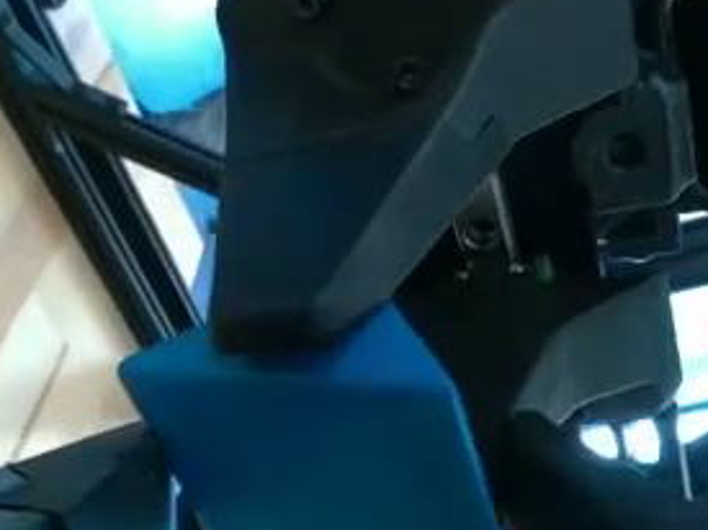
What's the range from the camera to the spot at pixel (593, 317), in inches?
5.6 in
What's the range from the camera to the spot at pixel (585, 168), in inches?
6.1 in
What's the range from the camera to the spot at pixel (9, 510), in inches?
2.4 in
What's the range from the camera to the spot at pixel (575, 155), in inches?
6.1 in
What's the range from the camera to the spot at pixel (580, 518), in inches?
3.1 in
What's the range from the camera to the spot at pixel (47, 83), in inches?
18.8 in
